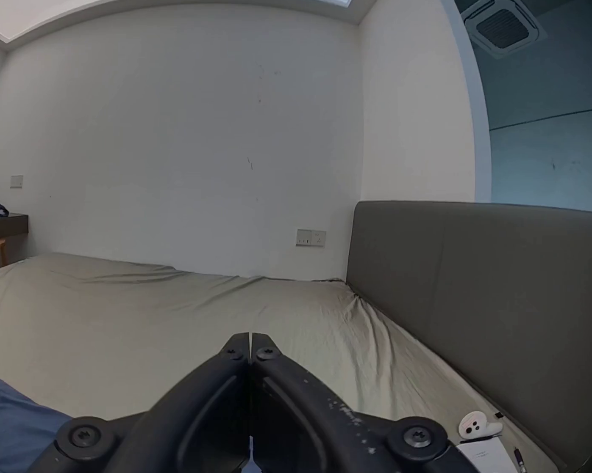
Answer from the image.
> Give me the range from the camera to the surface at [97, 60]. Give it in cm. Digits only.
94.3
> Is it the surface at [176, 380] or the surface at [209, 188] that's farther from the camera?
surface at [209, 188]
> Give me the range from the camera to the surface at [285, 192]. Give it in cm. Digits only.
135.7
